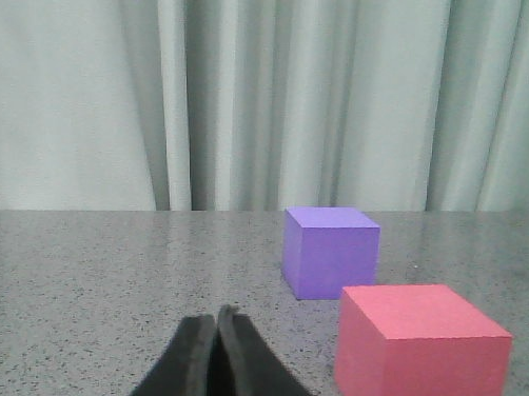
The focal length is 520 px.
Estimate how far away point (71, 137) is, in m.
0.629
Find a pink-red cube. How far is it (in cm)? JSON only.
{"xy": [424, 363], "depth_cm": 23.6}
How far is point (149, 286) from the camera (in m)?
0.427
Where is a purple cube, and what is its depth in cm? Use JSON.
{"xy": [329, 252], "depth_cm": 39.8}
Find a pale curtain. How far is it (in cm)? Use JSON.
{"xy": [193, 100], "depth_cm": 64.7}
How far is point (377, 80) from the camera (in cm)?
64.3
